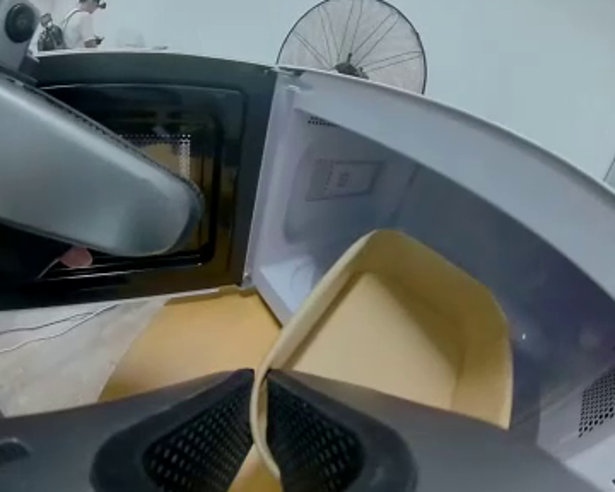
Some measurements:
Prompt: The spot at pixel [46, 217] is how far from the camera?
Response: About 4.0 centimeters.

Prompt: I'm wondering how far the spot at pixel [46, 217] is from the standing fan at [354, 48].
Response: About 138.5 centimeters.

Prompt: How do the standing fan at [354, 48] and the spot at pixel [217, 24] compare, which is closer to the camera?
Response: The standing fan at [354, 48].

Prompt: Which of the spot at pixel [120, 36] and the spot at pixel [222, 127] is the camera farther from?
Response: The spot at pixel [120, 36].

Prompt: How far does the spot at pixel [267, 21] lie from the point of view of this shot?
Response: About 143.7 centimeters.

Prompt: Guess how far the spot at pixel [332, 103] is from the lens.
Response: About 16.1 centimeters.

